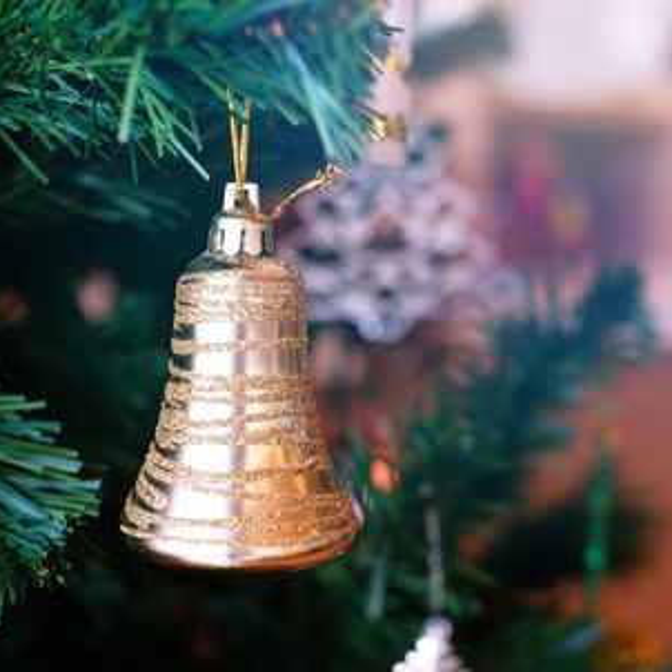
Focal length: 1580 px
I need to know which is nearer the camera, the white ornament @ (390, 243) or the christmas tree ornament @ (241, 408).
the christmas tree ornament
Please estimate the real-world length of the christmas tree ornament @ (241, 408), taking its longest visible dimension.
~7.7 cm
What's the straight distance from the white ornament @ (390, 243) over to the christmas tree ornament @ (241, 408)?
~21.7 cm
